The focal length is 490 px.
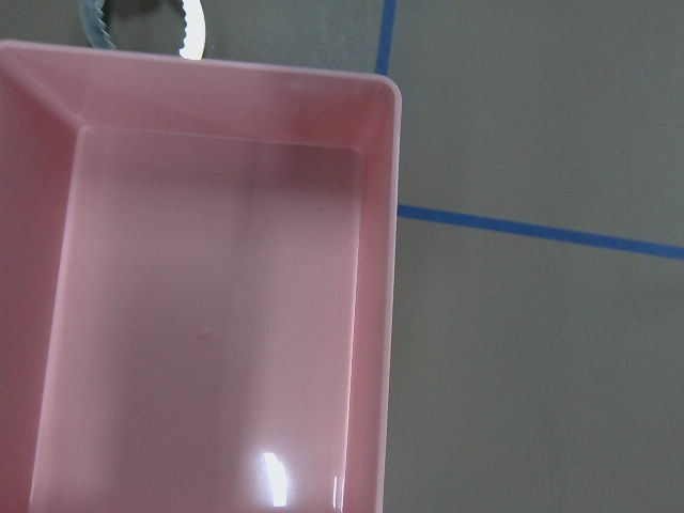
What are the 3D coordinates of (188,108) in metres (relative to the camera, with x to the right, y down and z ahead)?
(-0.108, -0.102, 0.345)

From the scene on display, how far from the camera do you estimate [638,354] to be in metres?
0.397

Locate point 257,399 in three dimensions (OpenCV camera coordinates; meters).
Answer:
(-0.064, 0.107, 0.366)

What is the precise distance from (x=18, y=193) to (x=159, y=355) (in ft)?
0.471

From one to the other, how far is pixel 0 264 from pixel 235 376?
16.9 cm

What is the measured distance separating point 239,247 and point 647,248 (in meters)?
0.332

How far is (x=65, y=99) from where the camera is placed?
1.121 ft

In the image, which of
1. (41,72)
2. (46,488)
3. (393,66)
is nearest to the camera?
(41,72)

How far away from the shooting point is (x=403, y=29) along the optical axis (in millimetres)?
415

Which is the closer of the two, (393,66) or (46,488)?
(46,488)

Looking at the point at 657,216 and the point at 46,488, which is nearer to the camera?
the point at 46,488

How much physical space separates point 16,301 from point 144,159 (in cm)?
13.4

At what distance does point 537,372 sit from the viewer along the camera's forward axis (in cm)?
38.9

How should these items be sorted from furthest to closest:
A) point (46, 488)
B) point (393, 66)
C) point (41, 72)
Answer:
point (393, 66), point (46, 488), point (41, 72)

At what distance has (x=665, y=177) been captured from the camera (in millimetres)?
417

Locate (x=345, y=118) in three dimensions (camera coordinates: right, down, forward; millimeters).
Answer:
(2, -96, 347)

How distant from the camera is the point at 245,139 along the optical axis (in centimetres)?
38.7

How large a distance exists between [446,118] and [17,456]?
397mm

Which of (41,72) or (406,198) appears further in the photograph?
(406,198)

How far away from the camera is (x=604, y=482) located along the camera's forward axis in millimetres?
382

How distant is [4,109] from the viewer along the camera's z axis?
298 mm

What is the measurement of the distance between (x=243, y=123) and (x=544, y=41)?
0.881 feet

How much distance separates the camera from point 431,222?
39.7 centimetres
